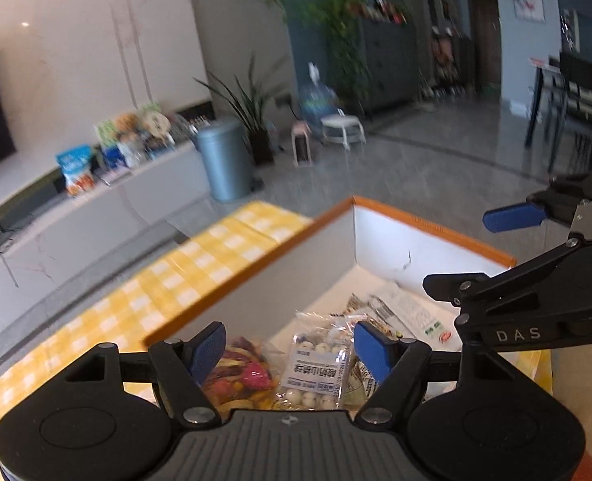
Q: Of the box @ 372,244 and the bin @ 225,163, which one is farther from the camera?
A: The bin is the more distant one.
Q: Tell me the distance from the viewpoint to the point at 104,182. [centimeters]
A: 127.7 centimeters from the camera.
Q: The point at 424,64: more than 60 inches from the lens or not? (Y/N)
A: Y.
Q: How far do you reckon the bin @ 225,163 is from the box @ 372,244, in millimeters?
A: The distance is about 1204 millimeters.
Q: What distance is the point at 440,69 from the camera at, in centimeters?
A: Roughly 367.4 centimeters.
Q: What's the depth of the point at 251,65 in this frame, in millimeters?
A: I'd say 1658 millimeters.
